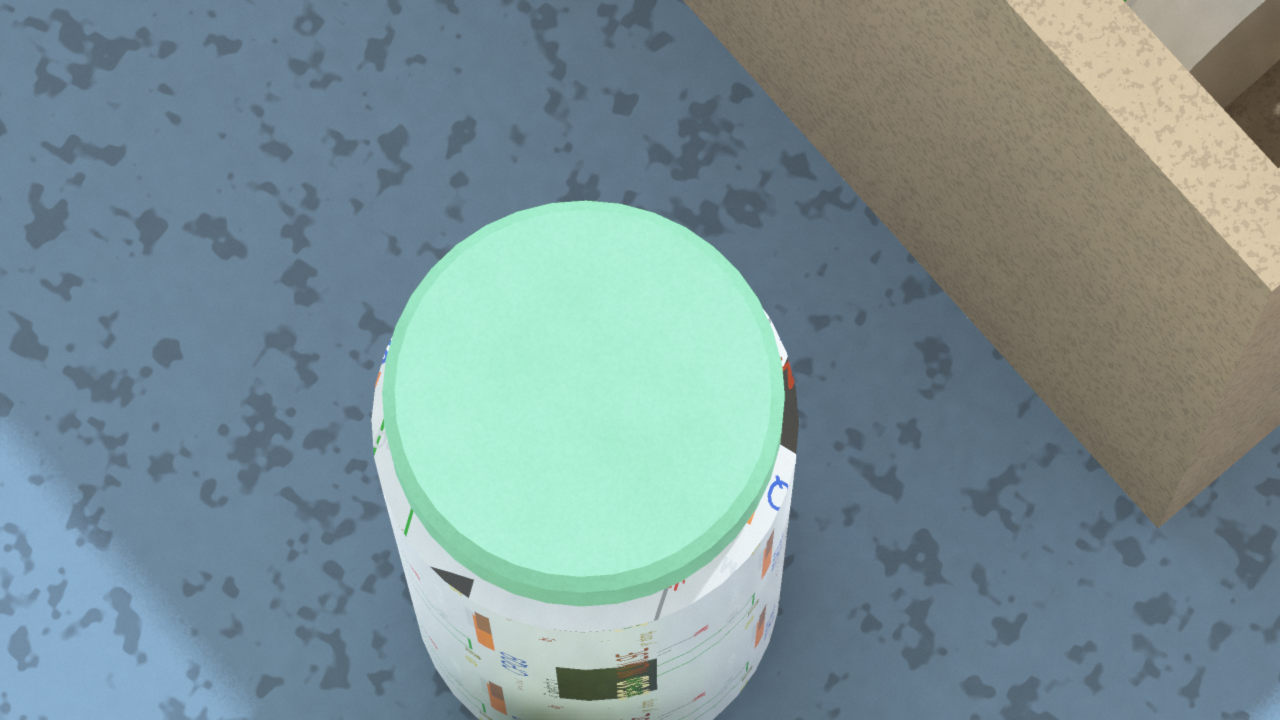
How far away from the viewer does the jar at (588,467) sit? About 72.5 cm.
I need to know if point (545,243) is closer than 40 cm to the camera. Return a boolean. False
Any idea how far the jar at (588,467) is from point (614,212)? About 3.9 cm.
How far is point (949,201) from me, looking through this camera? About 83.6 cm.
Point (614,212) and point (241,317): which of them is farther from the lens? Point (241,317).
